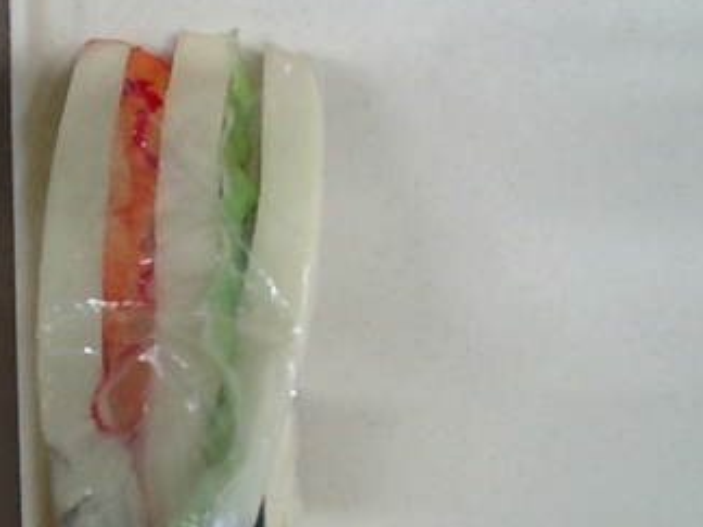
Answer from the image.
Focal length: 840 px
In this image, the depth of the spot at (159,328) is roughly 13.2 cm.
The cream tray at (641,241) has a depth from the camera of 21.2 cm.
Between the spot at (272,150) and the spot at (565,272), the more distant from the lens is the spot at (565,272).
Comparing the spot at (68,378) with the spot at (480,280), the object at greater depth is the spot at (480,280).
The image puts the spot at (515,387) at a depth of 21.8 cm.
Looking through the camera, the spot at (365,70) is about 19.1 cm away.
